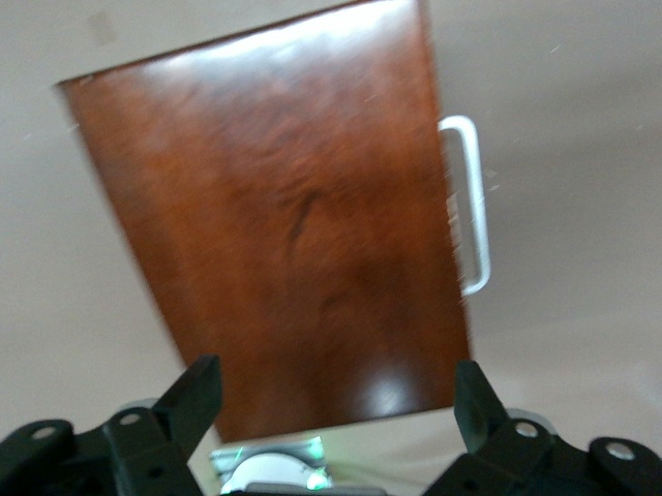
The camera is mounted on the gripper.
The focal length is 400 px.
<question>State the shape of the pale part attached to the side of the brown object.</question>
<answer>It is a long, narrow bar bent at both ends like a squared-off U.</answer>
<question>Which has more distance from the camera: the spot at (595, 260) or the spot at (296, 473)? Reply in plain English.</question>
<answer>The farther one is the spot at (296, 473).</answer>
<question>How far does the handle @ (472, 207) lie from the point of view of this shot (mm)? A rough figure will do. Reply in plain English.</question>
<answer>Roughly 514 mm from the viewpoint.</answer>
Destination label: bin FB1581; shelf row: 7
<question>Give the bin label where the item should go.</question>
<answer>The item should go to bin FB1581.</answer>
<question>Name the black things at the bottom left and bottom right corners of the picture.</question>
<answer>Gripper fingers</answer>
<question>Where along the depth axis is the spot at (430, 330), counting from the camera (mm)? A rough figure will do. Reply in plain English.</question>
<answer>345 mm, roughly.</answer>
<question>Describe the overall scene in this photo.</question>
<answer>A glossy reddish-brown wooden box or drawer with a pale handle on its right side rests on a light, slightly scuffed surface. Black gripper fingers reach in from the bottom corners, with a pale, partly green-lit object between them. The picture is a little blurry.</answer>
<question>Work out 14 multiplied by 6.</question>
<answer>84</answer>
